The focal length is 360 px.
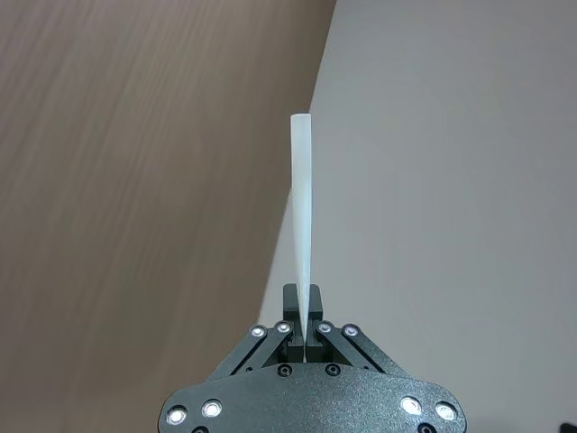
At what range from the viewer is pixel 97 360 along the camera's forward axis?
378 mm

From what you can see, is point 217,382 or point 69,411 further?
point 69,411

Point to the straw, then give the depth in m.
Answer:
(303, 208), 0.158 m

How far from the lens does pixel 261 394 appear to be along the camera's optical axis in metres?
0.118

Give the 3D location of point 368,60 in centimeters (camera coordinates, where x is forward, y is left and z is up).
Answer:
(69.5, -15.9, 31.0)

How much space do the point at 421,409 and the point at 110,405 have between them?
1.390ft

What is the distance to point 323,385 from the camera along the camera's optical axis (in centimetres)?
11.9

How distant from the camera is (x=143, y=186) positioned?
392 millimetres

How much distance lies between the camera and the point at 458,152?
1.785 ft

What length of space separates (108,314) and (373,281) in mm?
365

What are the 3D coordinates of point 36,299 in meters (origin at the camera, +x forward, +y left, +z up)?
(0.299, 0.214, -0.070)

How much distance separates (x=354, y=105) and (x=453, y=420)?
2.084 ft

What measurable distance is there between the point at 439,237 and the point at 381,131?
0.216 m

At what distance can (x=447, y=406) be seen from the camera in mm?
110

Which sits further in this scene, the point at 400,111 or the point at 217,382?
the point at 400,111

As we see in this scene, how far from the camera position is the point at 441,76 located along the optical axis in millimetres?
606

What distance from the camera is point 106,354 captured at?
388mm

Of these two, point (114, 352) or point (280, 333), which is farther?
point (114, 352)
